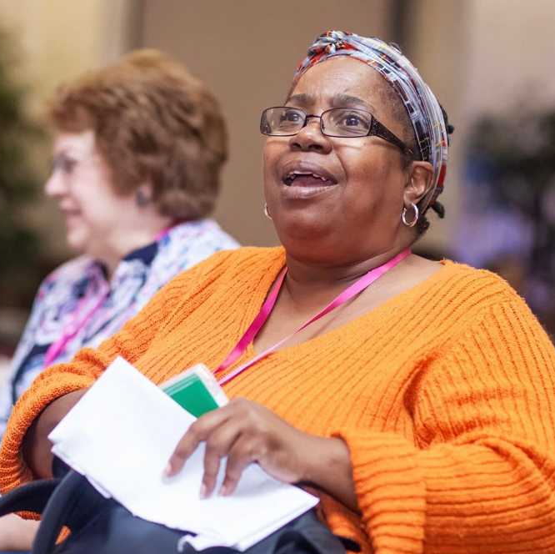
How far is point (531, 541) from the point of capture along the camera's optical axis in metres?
1.48

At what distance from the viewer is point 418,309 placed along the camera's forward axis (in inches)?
68.3

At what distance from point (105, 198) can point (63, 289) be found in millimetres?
300

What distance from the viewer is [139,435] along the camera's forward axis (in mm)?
1470

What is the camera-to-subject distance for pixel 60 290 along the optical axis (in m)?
3.06

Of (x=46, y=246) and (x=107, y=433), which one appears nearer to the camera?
(x=107, y=433)

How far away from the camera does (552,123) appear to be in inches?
418

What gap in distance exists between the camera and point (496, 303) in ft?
5.62

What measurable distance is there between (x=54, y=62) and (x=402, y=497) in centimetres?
973

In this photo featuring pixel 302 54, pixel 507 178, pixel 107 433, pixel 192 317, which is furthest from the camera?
pixel 507 178

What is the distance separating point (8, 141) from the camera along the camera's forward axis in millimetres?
8933

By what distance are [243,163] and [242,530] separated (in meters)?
5.99

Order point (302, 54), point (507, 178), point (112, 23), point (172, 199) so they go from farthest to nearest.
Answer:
point (507, 178), point (112, 23), point (302, 54), point (172, 199)

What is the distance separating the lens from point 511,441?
58.7 inches

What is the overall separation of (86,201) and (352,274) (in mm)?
1242

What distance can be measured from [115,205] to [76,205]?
0.37 ft

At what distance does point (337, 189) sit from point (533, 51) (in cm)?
1087

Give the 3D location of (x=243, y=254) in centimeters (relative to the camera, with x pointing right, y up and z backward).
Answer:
(-7, 5, -220)

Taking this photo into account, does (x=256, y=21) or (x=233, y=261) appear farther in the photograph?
(x=256, y=21)

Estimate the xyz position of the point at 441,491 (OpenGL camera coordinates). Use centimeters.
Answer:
(21, -28, -144)

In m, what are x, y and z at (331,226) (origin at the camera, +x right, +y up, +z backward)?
(0.09, 0.08, -1.83)

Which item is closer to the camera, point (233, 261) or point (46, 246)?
point (233, 261)

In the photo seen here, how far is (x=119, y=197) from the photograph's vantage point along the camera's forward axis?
2965 millimetres
